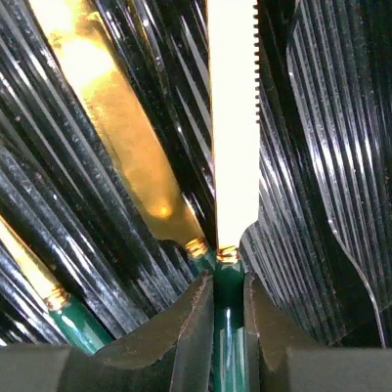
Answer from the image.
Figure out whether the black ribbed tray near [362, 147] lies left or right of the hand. Right
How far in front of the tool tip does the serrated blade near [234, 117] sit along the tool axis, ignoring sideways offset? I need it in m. 0.021 m
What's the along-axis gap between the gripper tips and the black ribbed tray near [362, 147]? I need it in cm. 5.5 cm
